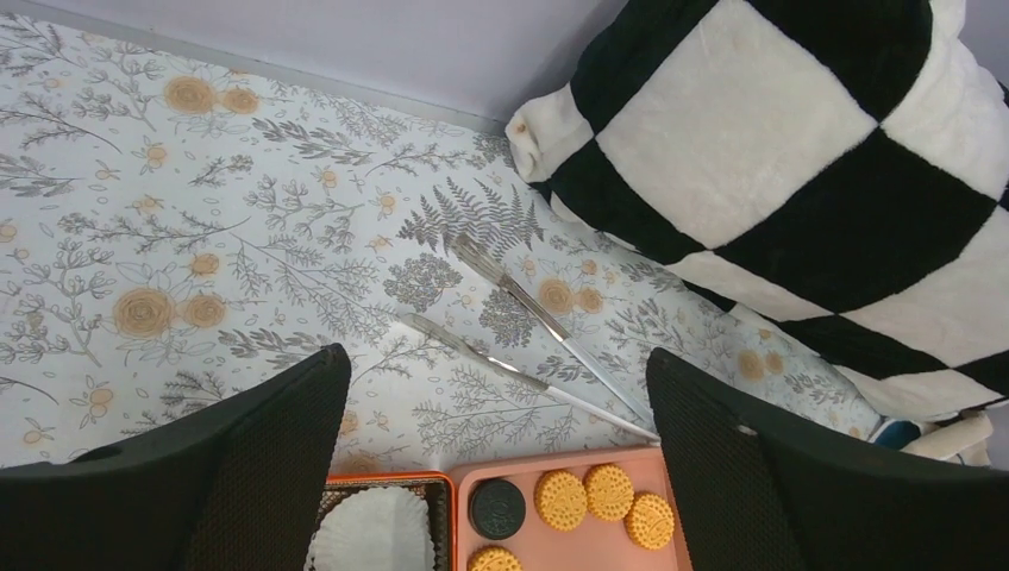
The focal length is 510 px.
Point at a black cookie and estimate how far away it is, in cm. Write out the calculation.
Position in the image: (495, 499)
Edges: (469, 510), (525, 510)
Apparent size = 525 − 469 = 56 px
True size ≈ 4.7 cm
Distance from the camera = focal length × true size / apparent size = 510 × 4.7 / 56 = 42.8 cm
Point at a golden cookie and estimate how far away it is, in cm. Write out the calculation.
Position in the image: (558, 500)
Edges: (560, 470), (560, 529)
Apparent size = 529 − 470 = 59 px
True size ≈ 4.8 cm
Distance from the camera = focal length × true size / apparent size = 510 × 4.8 / 59 = 41.5 cm
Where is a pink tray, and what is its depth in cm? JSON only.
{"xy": [590, 547], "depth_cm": 44.3}
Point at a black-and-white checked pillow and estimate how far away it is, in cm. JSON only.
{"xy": [769, 136], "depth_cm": 37.7}
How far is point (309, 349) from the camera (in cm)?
42.4
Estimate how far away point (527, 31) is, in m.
0.462
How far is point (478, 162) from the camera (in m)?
0.549
